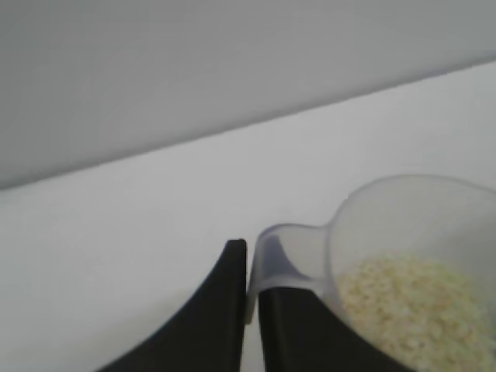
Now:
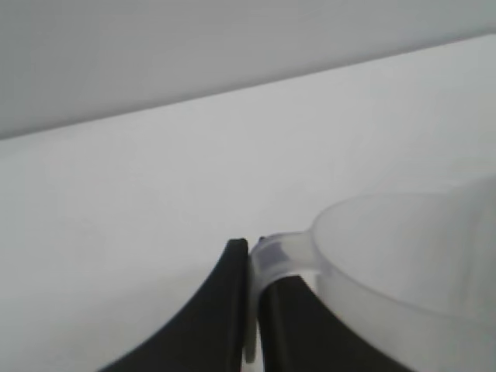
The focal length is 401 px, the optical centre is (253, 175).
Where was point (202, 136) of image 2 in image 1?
[160, 199]
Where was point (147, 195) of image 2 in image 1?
[98, 270]
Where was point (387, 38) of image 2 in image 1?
[346, 90]
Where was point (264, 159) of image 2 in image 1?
[223, 223]
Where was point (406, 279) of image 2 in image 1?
hidden
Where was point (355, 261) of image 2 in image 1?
hidden
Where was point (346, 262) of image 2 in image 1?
hidden
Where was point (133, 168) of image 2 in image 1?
[86, 239]
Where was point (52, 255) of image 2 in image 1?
out of view
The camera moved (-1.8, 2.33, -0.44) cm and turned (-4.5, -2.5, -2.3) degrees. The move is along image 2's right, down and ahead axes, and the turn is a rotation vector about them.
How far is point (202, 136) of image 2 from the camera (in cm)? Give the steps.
Match in image 1: (160, 199)
Lens distortion: small
Corrected for the turn = (160, 199) rotated by (4.5, 2.5, 2.3) degrees = (178, 164)
Parallax in y = 164 - 136 = 28 px
Pixels from centre = 164 - 175 = -11 px
Depth = (focal length × move down - pixels from centre × move ahead) / parallax = (401 × 2.33 - (-11) × (-0.44)) / 28 = (934.33 - 4.84) / 28 = 929.49 / 28 = 33.2 cm
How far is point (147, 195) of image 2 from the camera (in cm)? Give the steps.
Match in image 1: (98, 270)
Lens distortion: small
Corrected for the turn = (98, 270) rotated by (4.5, 2.5, 2.3) degrees = (117, 230)
Parallax in y = 230 - 195 = 35 px
Pixels from centre = 230 - 175 = 55 px
Depth = (focal length × move down - pixels from centre × move ahead) / parallax = (401 × 2.33 - 55 × (-0.44)) / 35 = (934.33 - (-24.2)) / 35 = 958.53 / 35 = 27.4 cm
